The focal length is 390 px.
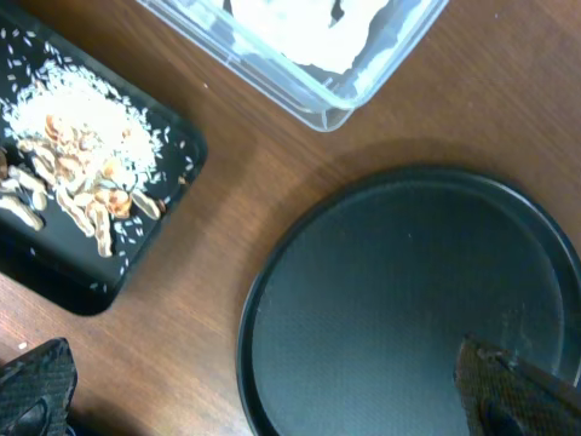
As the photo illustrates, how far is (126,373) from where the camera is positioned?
1.194 feet

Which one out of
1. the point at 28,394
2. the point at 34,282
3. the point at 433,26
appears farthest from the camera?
the point at 433,26

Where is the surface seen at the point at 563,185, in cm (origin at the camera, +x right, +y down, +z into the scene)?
(28.3, -3.3, 42.0)

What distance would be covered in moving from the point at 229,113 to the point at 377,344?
26.9cm

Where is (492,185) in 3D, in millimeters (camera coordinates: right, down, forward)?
(193, -31, 387)

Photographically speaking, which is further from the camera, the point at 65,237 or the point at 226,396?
the point at 226,396

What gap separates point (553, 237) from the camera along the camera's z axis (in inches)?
15.87

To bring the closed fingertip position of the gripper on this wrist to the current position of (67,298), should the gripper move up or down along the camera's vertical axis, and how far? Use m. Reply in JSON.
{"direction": "down", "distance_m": 0.038}

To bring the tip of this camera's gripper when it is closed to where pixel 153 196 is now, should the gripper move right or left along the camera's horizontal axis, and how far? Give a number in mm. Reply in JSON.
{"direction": "left", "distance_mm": 118}

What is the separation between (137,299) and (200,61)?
226 millimetres

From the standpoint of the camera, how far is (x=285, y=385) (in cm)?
38.8

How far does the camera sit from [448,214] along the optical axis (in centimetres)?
39.8

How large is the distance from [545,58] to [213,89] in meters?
0.331

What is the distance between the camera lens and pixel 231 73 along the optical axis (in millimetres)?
353

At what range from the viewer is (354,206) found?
0.381 meters

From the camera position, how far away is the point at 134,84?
13.38 inches

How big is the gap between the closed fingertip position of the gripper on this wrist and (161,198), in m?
0.282

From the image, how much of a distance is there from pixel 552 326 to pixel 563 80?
0.837ft

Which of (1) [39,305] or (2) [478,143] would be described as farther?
(2) [478,143]

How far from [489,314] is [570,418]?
0.396 m

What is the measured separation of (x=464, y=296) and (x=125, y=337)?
0.338 m

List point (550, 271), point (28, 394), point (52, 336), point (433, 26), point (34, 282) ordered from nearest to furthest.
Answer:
point (28, 394) < point (34, 282) < point (52, 336) < point (433, 26) < point (550, 271)

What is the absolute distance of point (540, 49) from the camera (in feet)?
1.318

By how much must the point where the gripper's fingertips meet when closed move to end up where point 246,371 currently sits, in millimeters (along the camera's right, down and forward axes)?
(-36, 112, 276)

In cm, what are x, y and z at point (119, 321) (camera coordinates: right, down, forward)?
(-16.0, 9.7, 35.8)

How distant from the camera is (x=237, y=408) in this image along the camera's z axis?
38.5cm
